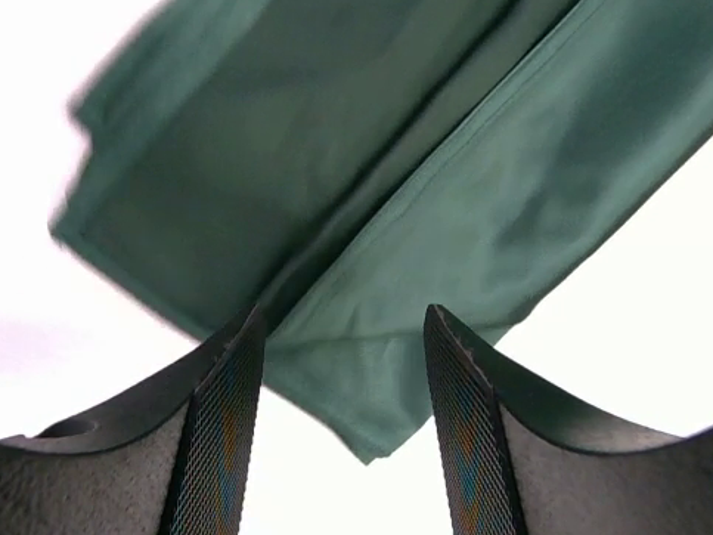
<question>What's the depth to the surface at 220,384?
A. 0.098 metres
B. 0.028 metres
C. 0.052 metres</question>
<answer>A</answer>
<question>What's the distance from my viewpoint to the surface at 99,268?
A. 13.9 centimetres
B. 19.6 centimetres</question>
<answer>B</answer>
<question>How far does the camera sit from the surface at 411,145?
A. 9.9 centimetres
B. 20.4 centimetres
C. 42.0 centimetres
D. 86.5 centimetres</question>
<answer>B</answer>
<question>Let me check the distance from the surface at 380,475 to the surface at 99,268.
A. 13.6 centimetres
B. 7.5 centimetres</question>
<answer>A</answer>
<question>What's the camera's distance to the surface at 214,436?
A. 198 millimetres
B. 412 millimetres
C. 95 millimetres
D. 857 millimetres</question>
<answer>C</answer>
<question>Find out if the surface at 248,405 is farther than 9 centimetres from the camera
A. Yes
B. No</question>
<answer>A</answer>
